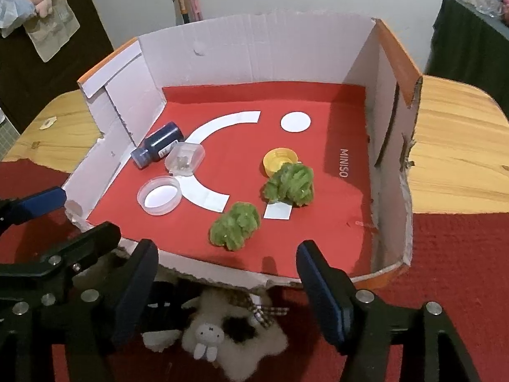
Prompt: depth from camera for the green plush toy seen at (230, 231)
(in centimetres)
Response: Roughly 17.1 centimetres from the viewpoint.

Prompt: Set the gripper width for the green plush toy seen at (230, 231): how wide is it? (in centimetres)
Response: It measures about 2.4 centimetres.

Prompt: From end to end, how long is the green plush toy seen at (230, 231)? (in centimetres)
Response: I'd say 3.8 centimetres.

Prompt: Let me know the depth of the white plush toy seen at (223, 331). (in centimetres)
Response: Roughly 12.9 centimetres.

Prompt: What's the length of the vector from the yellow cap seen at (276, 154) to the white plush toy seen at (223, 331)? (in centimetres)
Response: That's roughly 15.5 centimetres.

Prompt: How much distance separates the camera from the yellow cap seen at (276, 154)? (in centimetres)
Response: 22.7 centimetres or so.

